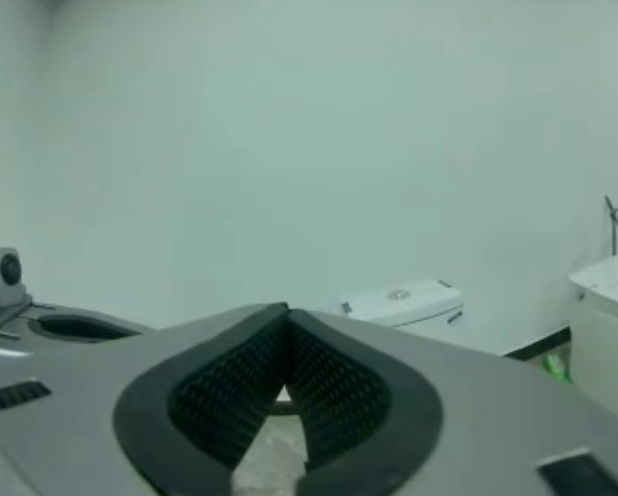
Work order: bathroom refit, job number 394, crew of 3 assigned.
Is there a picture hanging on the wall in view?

No, the wall in view is bare.

please estimate depth for the tank near 403,306

It's roughly 743 mm from the lens.

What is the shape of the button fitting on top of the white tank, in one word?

Oval

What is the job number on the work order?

Job number 394

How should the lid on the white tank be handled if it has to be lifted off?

Lift it slowly and level, and set it down gently, since it could crack or chip if knocked.

